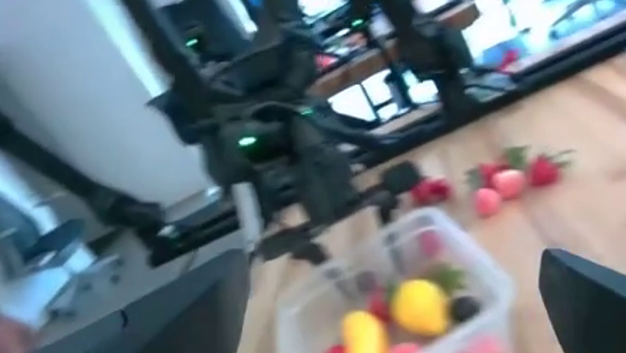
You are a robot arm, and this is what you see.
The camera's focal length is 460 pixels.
is the spot at pixel (97,256) further away than 2.9m from cam yes
Which is the closer of the two, the spot at pixel (175,79) or the spot at pixel (21,110)? the spot at pixel (175,79)
For this image, is the camera closer to the spot at pixel (74,244) or not, when compared with the spot at pixel (175,68)? no
Taking 9.1m as the threshold, is the spot at pixel (110,38) beyond it from the camera? no
Guess how far the spot at pixel (185,72) is from the lens. Use m. 0.74m
If I drew a straight line from the spot at pixel (175,68) to the spot at pixel (110,38), how long would it be? Use m. 3.31m
